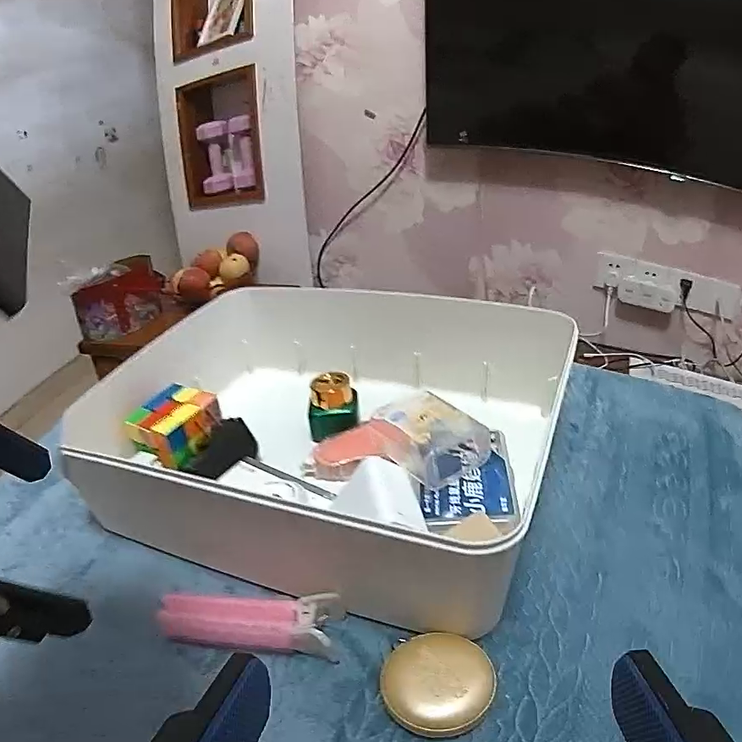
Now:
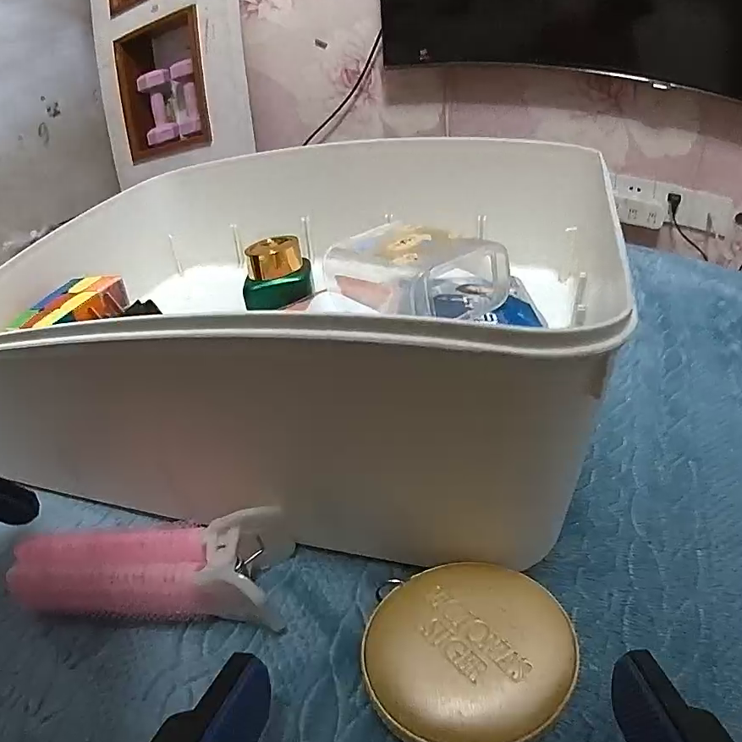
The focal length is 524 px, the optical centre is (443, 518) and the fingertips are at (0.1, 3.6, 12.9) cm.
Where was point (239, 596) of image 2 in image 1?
[316, 641]
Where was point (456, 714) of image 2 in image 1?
[426, 711]
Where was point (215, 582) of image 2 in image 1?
[303, 633]
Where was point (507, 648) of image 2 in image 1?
[456, 681]
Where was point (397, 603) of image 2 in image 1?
[402, 652]
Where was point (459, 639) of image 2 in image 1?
[432, 674]
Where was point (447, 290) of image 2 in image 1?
[451, 447]
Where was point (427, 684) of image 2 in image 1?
[414, 695]
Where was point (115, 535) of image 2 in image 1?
[236, 600]
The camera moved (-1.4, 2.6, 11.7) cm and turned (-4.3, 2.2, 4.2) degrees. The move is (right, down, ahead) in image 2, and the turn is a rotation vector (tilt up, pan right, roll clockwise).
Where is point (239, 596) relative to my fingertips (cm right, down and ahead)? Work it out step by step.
Match in image 1: (316, 641)
Lens distortion: small
Without the rotation = (316, 641) rotated by (4.3, -2.2, -4.2) degrees = (305, 611)
Shift in x = 305 - 239 = 66 px
Pixels from centre = 305 - 443 = -138 px
Depth = (focal length · move right - pixels from centre · move ahead) / shift = (524 · (-1.4) - (-138) · 11.7) / 66 = (-733.6 - (-1614.6)) / 66 = 881 / 66 = 13.3 cm
Right of the camera ≈ -5.5 cm
Down from the camera ≈ 2.1 cm
From the fingertips = (right, down, depth) - fingertips = (-5.5, 2.1, 13.3) - (0.1, 3.6, 12.9) = (-5.6, -1.5, 0.4) cm
If I closed now, would that point be between the fingertips? no
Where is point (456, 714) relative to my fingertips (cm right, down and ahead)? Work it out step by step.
Match in image 1: (426, 711)
Lens distortion: too large to triangulate
Estimated depth ≈ 11.0 cm
Right of the camera ≈ 0.3 cm
Down from the camera ≈ 4.3 cm
From the fingertips = (right, down, depth) - fingertips = (0.3, 4.3, 11.0) - (0.1, 3.6, 12.9) = (0.2, 0.7, -1.9) cm
If I closed now, would that point be between the fingertips? yes
